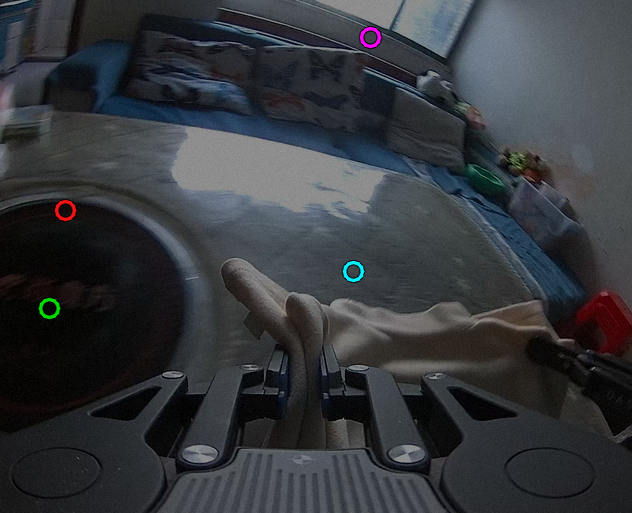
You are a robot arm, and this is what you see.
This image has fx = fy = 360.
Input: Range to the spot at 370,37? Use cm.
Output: 241.7 cm
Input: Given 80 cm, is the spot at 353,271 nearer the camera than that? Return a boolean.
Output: true
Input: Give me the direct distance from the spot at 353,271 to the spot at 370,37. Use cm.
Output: 274.3 cm
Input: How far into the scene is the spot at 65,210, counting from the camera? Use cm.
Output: 26.9 cm
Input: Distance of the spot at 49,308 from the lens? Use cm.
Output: 19.6 cm
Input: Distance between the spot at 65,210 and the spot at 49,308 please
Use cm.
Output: 11.8 cm
